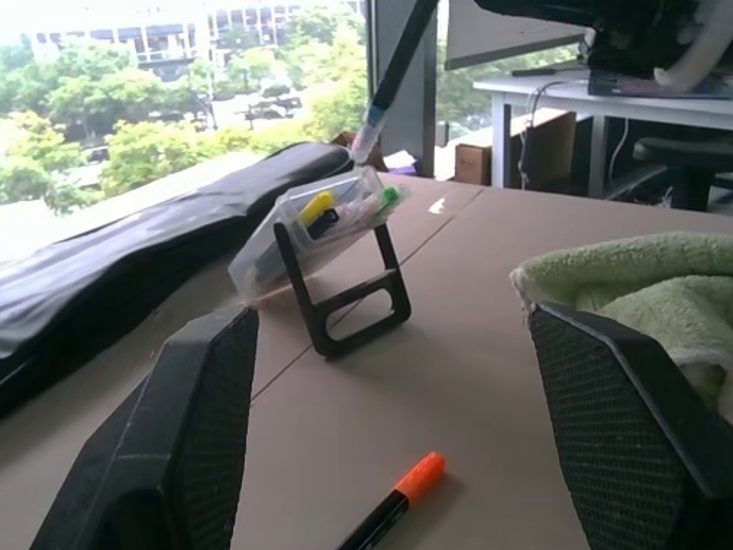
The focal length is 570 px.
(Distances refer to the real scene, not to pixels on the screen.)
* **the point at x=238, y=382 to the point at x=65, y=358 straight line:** 0.32m
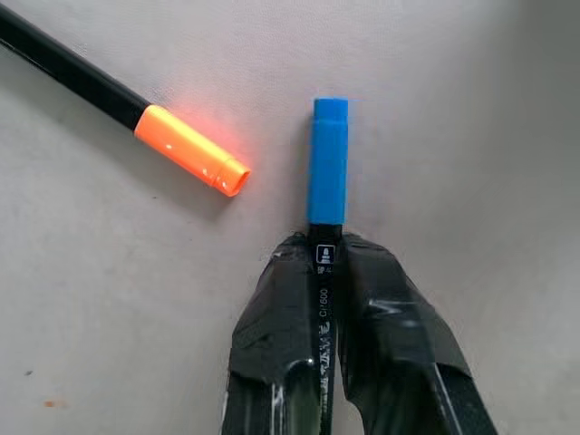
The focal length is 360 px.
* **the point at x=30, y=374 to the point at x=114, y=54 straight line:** 0.10m
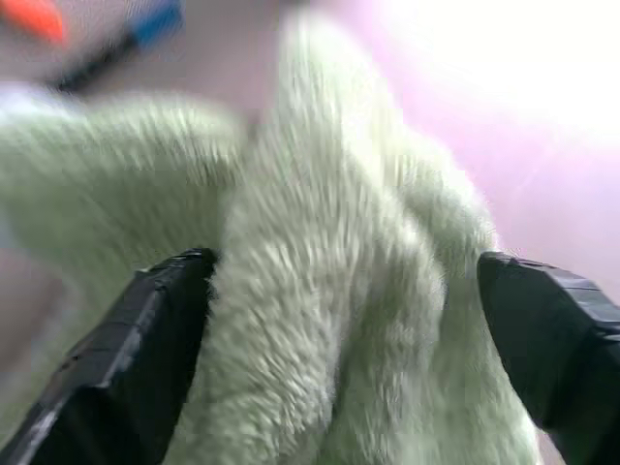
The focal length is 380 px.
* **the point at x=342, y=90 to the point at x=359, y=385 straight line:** 0.07m
